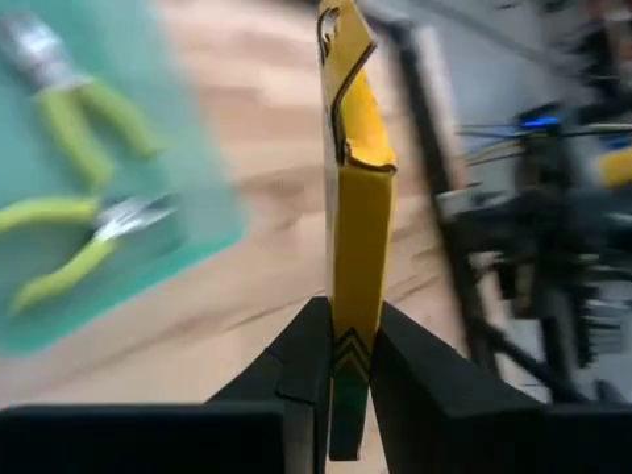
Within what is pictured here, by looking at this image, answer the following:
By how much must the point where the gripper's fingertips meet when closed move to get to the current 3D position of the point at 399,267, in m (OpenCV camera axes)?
(0.110, 0.024, 0.494)

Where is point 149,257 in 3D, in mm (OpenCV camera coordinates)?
(-134, 16, 339)

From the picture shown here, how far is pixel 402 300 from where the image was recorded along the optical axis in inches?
23.37

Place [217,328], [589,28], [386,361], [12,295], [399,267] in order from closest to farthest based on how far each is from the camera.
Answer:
[386,361] < [12,295] < [217,328] < [399,267] < [589,28]

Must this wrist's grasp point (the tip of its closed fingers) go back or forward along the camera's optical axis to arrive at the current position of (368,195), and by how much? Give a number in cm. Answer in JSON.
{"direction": "back", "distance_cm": 4.0}

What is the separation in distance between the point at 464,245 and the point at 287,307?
38.6 centimetres

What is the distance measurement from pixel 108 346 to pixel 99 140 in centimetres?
15.7

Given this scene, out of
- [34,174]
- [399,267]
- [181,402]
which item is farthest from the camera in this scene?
[399,267]

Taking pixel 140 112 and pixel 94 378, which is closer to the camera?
pixel 94 378

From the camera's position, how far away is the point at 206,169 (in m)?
0.396

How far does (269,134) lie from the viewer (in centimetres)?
46.6

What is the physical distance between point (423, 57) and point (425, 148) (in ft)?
0.571

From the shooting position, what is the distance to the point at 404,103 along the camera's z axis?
27.89 inches

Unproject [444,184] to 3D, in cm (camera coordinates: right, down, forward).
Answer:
(21.7, -8.8, 72.8)

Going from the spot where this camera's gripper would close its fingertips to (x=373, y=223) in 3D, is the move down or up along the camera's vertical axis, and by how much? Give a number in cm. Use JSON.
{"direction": "up", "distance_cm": 2.2}

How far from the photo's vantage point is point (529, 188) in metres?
0.448

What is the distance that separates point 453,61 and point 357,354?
11.514 feet

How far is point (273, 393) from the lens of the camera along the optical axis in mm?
61

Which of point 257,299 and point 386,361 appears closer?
point 386,361

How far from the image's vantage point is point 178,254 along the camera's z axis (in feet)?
1.178

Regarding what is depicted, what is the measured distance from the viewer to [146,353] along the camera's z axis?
323 mm

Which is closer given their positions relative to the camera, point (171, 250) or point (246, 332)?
point (171, 250)

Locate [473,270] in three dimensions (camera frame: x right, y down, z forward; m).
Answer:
(0.263, 0.056, 0.717)

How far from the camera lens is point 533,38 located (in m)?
4.561

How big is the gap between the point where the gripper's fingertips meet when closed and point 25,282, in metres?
0.257

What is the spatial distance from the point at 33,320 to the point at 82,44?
21.5cm

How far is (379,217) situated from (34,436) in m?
0.054
